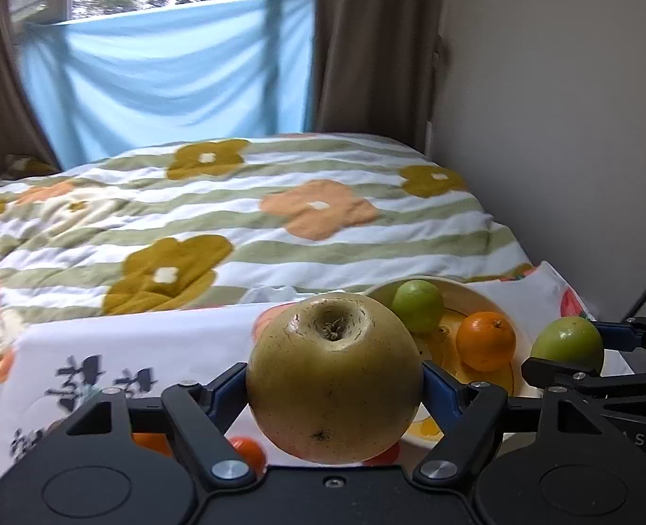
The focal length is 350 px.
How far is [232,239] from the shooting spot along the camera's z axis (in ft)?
2.514

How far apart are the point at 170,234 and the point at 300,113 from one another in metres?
0.995

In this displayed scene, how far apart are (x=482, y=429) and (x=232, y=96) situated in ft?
5.183

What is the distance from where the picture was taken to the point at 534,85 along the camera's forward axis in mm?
817

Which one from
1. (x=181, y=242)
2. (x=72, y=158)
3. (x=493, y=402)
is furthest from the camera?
(x=72, y=158)

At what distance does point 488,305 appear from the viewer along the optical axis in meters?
0.353

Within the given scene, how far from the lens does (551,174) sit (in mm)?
839

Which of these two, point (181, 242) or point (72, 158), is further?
point (72, 158)

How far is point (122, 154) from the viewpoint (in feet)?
3.623

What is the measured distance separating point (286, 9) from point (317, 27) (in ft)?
0.599

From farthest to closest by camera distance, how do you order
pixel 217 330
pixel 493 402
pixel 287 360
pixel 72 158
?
pixel 72 158 > pixel 217 330 > pixel 287 360 > pixel 493 402

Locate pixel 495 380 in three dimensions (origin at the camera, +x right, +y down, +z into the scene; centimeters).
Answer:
(16.7, 11.3, 30.0)

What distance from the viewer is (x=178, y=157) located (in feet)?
3.597

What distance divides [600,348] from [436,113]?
55.28 inches

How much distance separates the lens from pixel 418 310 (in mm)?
332

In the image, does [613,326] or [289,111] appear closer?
[613,326]

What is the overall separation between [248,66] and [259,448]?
1492mm

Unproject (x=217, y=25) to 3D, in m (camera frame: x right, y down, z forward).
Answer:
(-0.439, -0.983, 1.173)

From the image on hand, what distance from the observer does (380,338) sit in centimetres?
11.4

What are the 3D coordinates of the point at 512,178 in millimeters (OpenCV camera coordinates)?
(607, -282, 1006)

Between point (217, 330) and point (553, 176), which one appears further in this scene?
point (553, 176)

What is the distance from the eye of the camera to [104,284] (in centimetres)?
66.5

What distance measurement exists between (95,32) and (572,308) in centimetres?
175.2
